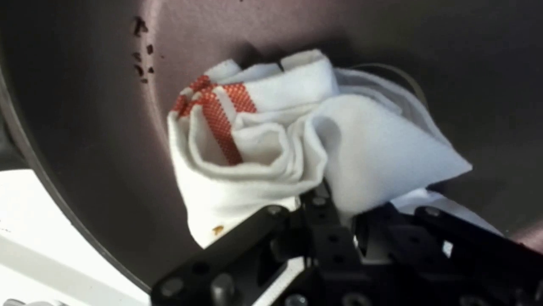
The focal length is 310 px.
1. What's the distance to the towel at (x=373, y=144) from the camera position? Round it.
I'd estimate 0.13m.
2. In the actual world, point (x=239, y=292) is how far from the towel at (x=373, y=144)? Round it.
They're about 0.08m apart.
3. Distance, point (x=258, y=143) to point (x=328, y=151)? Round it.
Best guess: 0.03m.
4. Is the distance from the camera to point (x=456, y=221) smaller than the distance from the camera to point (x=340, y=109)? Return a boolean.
true
